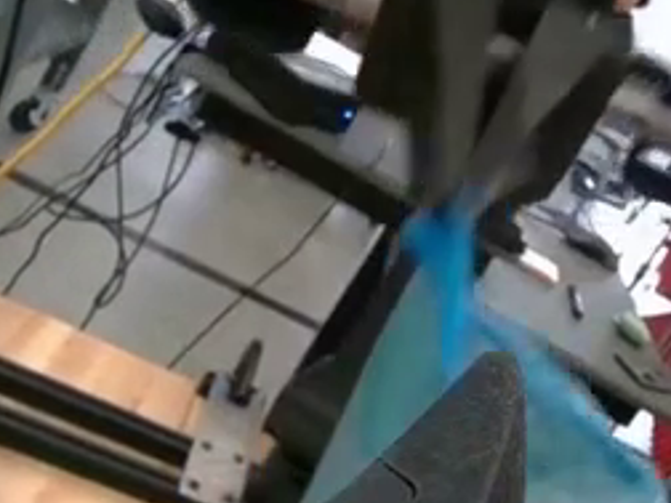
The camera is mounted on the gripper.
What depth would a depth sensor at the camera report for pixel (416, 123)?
261 mm.
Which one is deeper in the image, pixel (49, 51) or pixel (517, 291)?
Pixel (49, 51).
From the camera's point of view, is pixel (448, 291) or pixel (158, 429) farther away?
Pixel (158, 429).
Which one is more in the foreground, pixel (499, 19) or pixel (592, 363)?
Pixel (499, 19).
